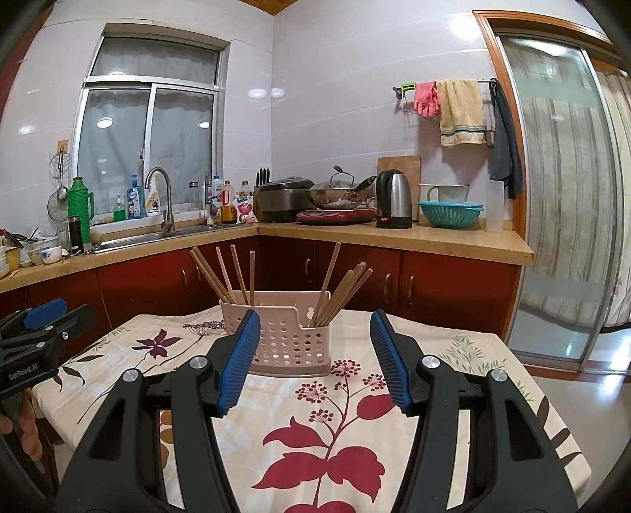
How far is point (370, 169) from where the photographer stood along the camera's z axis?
133.3cm

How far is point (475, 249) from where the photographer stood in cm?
56.3

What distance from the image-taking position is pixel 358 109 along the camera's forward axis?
50.82 inches

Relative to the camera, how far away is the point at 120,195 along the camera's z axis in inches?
41.66

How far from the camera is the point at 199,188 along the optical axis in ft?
4.837

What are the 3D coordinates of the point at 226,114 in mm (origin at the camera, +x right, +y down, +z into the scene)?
(-660, -1027, 1488)

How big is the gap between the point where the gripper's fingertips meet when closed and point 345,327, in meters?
0.490

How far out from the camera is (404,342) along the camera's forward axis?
9.3 centimetres

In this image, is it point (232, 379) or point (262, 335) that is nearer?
point (232, 379)

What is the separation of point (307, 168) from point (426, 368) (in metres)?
1.686

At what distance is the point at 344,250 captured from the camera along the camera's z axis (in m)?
0.864

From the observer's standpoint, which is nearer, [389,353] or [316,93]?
[389,353]

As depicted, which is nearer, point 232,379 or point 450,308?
point 232,379

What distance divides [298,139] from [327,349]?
5.255 feet

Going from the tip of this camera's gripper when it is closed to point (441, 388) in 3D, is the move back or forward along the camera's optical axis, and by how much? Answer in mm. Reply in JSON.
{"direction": "back", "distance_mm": 66}

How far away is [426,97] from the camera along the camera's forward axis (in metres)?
0.911

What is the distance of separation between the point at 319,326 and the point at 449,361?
0.278 m

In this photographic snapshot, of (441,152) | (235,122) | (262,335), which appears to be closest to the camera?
(262,335)

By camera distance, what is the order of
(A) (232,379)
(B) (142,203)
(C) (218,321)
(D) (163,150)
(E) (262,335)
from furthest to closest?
(D) (163,150) → (B) (142,203) → (C) (218,321) → (E) (262,335) → (A) (232,379)

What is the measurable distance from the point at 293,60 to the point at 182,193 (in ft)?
4.523

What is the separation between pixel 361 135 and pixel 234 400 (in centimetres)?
149.2

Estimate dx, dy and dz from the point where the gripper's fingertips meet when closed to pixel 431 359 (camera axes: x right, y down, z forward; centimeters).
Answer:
(4.1, 0.2, -5.2)

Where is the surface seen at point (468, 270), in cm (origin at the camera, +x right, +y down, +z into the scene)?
(43.5, 4.6, 59.7)

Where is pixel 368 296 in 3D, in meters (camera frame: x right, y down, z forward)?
(0.184, 0.150, 0.832)

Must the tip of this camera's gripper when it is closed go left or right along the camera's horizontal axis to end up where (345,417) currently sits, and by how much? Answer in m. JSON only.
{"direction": "right", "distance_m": 0.042}

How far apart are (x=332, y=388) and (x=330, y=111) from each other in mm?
1578

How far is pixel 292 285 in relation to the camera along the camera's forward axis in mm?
1096
